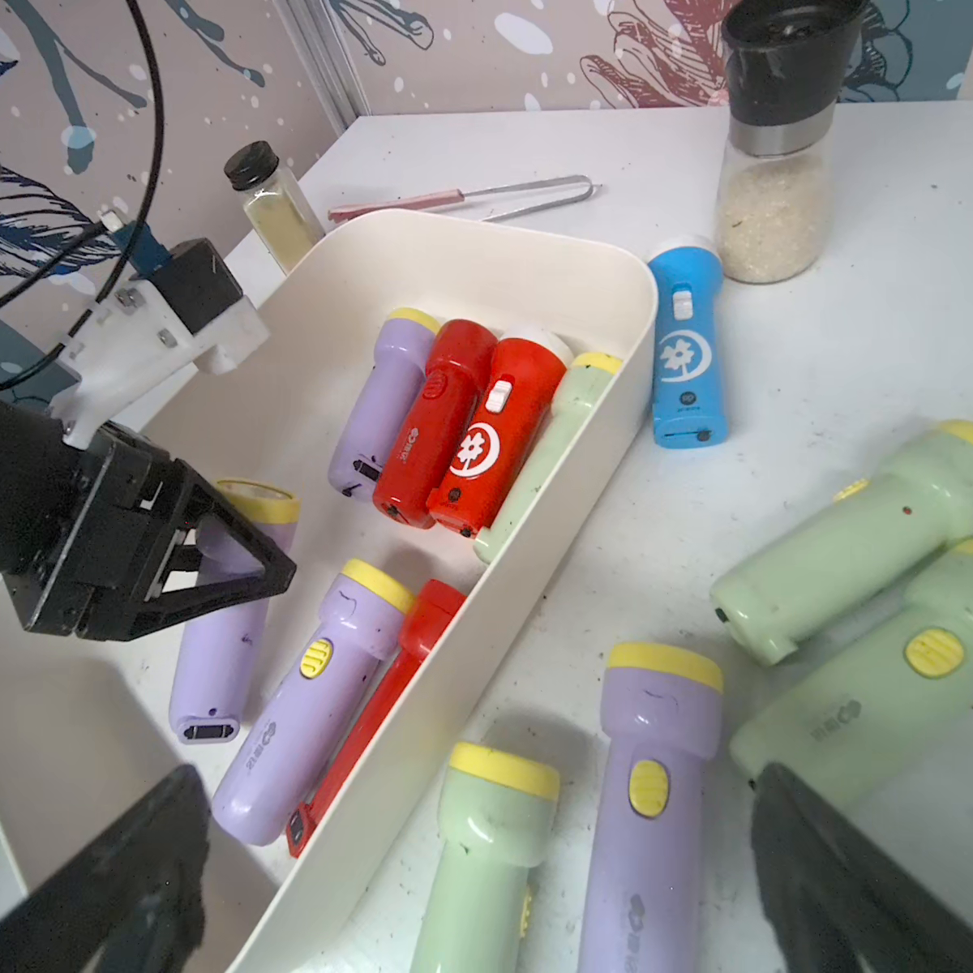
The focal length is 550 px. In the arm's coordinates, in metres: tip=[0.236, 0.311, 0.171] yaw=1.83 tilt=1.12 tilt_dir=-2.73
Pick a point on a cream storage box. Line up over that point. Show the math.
Cream storage box: pixel (550, 540)
Where the gripper would land: (586, 856)
Error right in the picture ~ -0.002 m
Error up in the picture ~ 0.112 m
Picture right, in the arm's axes = (cos(yaw), sin(yaw)) = (cos(1.83), sin(1.83)) = (-0.256, 0.967)
Picture up, in the arm's axes = (-sin(yaw), cos(yaw)) = (-0.967, -0.256)
Move = error right * picture right + error up * picture up = -0.002 * (-0.256, 0.967) + 0.112 * (-0.967, -0.256) = (-0.108, -0.031) m
Goal = tip + move = (0.236, 0.311) + (-0.108, -0.031) = (0.128, 0.280) m
Length of the move = sqrt((-0.108)**2 + (-0.031)**2) = 0.112 m
Lined up to begin with (within 0.02 m)? 0.112 >= 0.02, so no
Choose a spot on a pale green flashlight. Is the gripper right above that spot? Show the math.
Pale green flashlight: pixel (490, 843)
Where the gripper would land: (586, 856)
Error right in the picture ~ -0.033 m
Error up in the picture ~ 0.003 m
Picture right, in the arm's axes = (cos(yaw), sin(yaw)) = (cos(1.83), sin(1.83)) = (-0.256, 0.967)
Picture up, in the arm's axes = (-sin(yaw), cos(yaw)) = (-0.967, -0.256)
Move = error right * picture right + error up * picture up = -0.033 * (-0.256, 0.967) + 0.003 * (-0.967, -0.256) = (0.006, -0.033) m
Goal = tip + move = (0.236, 0.311) + (0.006, -0.033) = (0.242, 0.278) m
Length of the move = sqrt(0.006**2 + (-0.033)**2) = 0.034 m
Lined up (within 0.02 m)? 0.034 >= 0.02, so no
